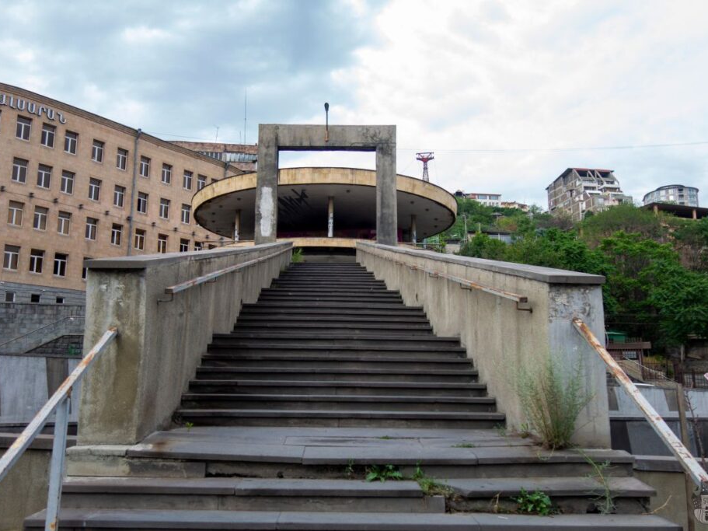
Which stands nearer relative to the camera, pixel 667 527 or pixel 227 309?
pixel 667 527

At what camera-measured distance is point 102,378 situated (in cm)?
409

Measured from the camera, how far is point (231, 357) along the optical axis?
6.34 metres

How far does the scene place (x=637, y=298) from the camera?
1727 inches

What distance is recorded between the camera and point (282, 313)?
28.1ft

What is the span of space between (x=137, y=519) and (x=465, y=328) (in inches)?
180

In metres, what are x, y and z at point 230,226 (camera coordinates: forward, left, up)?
(34.92, 8.33, 2.62)

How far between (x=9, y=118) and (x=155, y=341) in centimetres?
3418

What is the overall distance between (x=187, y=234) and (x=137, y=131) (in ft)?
29.5

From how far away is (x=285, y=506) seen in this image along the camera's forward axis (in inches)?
138

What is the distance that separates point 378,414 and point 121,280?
2.70 meters

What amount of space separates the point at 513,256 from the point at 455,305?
39380 mm

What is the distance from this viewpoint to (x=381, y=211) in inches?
662

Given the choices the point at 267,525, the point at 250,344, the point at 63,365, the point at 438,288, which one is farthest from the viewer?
the point at 63,365

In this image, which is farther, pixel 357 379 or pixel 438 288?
pixel 438 288

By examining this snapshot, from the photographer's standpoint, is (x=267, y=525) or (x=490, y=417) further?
(x=490, y=417)

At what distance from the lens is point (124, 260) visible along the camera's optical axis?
13.8 ft

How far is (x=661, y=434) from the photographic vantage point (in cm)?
318

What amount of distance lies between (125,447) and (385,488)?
200 cm

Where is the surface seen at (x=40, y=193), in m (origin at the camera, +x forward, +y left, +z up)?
(32.60, 19.89, 4.53)

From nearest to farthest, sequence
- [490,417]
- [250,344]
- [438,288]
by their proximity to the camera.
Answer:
[490,417]
[250,344]
[438,288]

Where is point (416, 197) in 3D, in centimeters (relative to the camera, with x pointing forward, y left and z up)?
(2545, -305, 329)

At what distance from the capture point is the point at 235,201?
1066 inches
